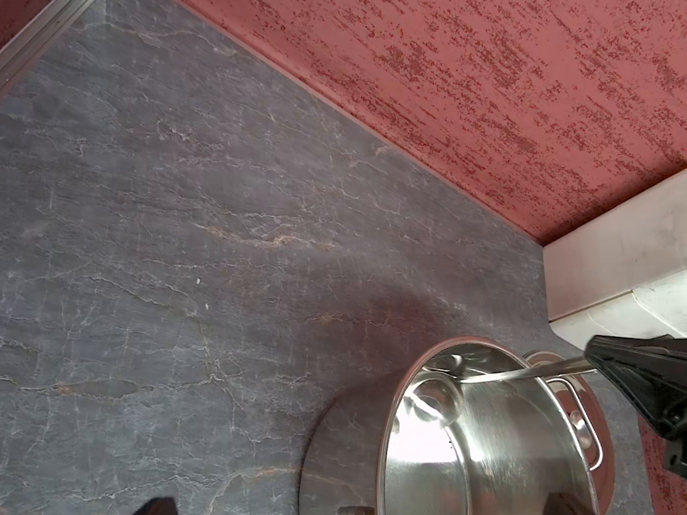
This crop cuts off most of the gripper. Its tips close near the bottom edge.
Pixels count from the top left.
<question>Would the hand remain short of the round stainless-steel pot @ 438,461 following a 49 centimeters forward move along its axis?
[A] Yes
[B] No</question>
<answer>B</answer>
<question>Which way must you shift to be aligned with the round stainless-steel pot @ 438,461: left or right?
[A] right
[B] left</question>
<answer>A</answer>
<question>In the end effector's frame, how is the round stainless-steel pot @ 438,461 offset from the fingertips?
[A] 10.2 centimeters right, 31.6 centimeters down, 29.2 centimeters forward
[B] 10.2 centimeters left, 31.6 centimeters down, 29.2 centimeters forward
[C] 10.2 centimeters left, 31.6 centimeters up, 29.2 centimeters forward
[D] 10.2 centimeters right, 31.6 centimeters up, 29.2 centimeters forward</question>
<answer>A</answer>
